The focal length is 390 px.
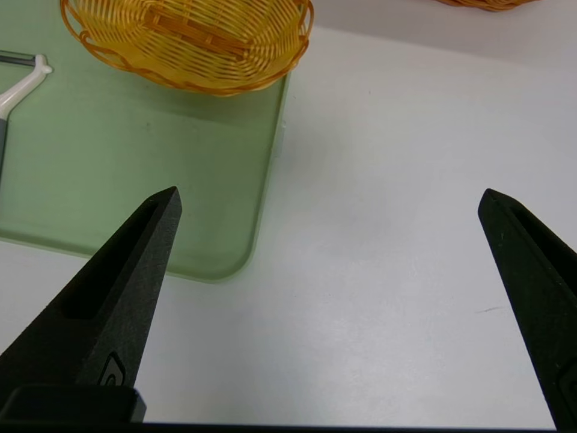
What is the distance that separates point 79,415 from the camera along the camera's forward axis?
5.4 centimetres

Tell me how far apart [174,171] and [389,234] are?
18.5cm

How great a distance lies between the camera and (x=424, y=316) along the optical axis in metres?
0.315

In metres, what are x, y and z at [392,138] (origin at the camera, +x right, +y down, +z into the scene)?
(0.087, -0.065, 0.324)

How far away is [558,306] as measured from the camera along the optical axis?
0.079 meters

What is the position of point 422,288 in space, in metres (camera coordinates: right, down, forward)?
(0.109, 0.059, 0.317)

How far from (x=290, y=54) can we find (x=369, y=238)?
157mm

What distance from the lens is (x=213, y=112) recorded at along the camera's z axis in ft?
1.074

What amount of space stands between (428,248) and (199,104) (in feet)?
0.735

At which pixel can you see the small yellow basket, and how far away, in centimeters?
(189,42), 31.5 centimeters

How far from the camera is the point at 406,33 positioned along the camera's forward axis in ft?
1.079

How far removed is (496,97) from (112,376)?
13.78 inches

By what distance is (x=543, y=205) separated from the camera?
31.8 centimetres

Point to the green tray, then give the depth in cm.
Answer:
(146,181), 32.6 cm

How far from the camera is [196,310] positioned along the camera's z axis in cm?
32.1

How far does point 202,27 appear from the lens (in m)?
0.314
